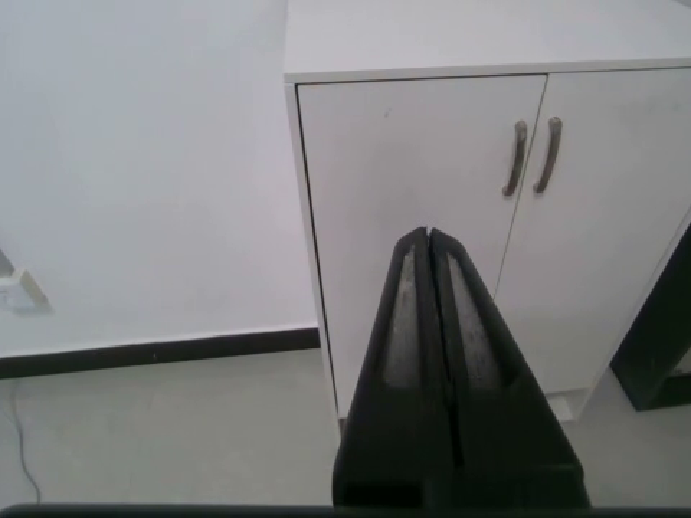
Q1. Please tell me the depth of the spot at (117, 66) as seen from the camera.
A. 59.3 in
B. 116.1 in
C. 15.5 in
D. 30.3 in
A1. D

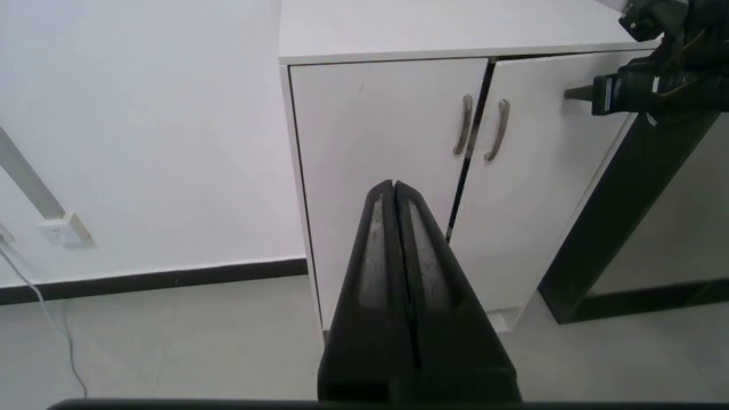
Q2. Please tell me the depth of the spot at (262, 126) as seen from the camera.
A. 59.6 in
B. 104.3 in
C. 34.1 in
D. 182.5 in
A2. C

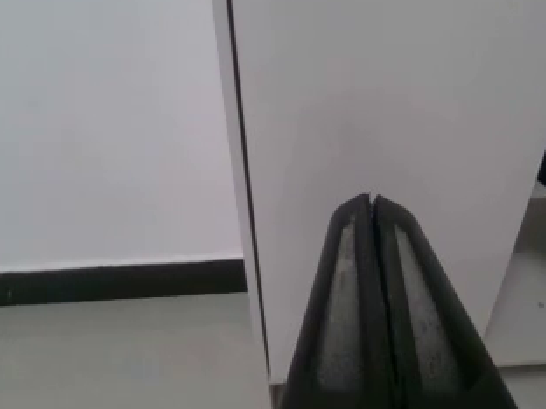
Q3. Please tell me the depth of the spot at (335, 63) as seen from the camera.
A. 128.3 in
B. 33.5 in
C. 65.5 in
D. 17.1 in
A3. D

